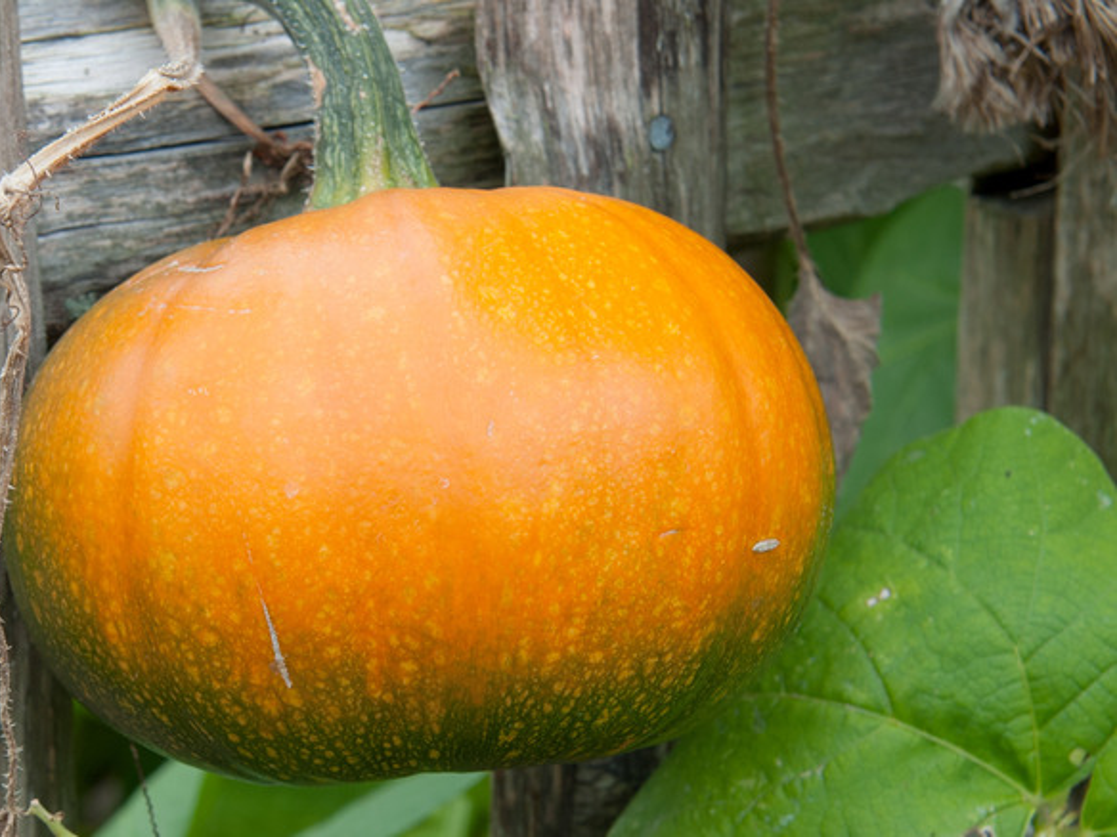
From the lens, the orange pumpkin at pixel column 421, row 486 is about 25.3 inches away.
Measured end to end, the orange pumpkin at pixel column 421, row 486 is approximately 9.8 inches.
